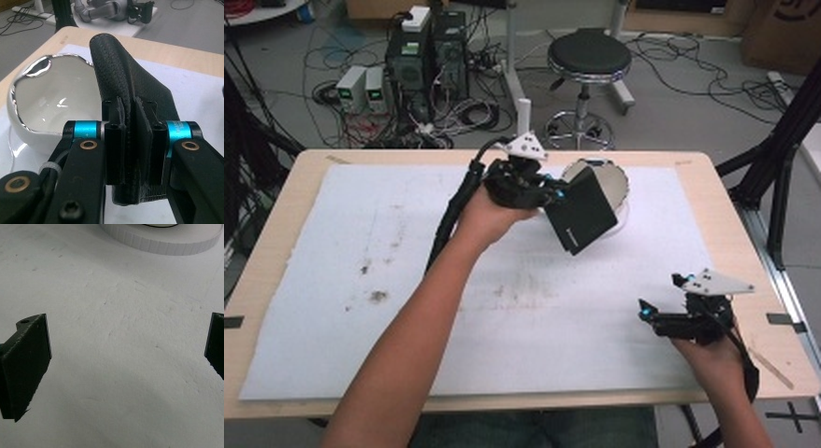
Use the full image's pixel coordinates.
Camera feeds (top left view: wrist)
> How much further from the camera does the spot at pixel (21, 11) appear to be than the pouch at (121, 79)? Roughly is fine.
Approximately 1.89 m.
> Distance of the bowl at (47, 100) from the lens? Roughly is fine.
Approximately 0.30 m.
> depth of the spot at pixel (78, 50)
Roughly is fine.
Approximately 0.47 m.
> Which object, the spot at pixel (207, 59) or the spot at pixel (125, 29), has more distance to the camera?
The spot at pixel (125, 29).
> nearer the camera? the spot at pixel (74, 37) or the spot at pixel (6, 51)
The spot at pixel (74, 37).
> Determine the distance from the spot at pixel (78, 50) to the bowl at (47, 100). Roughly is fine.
Approximately 0.21 m.
